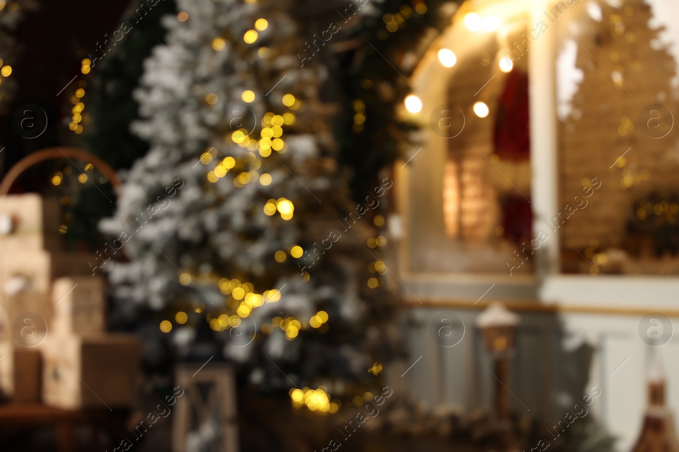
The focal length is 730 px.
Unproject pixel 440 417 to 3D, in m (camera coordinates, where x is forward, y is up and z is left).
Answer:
(5.24, -1.37, -0.73)

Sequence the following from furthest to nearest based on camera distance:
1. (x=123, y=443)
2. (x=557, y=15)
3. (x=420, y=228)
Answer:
(x=420, y=228) > (x=557, y=15) > (x=123, y=443)

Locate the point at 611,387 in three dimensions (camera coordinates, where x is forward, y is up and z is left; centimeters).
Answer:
(431, -95, -161)

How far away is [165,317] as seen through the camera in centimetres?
420

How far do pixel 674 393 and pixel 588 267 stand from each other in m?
0.91

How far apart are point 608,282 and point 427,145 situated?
73.0 inches

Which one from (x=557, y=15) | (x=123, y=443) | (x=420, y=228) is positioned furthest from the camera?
(x=420, y=228)

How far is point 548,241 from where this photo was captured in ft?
15.5

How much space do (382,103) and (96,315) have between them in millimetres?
2470

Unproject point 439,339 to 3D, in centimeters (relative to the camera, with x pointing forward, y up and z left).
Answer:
(542, -84, -74)

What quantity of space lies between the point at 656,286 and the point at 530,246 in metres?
0.96

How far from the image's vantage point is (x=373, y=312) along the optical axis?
4.46m

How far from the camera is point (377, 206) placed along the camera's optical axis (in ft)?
18.5

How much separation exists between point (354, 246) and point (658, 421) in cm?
184

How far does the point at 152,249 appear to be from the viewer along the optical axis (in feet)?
13.0

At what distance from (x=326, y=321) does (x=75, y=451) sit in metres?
1.47

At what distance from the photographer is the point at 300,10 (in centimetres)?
659

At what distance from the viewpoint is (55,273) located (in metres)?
3.93

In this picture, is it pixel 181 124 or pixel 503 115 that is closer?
pixel 181 124

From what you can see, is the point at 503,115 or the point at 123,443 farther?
the point at 503,115

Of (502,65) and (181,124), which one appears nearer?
(181,124)

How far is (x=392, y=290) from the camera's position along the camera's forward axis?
4917mm

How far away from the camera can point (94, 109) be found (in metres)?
5.14
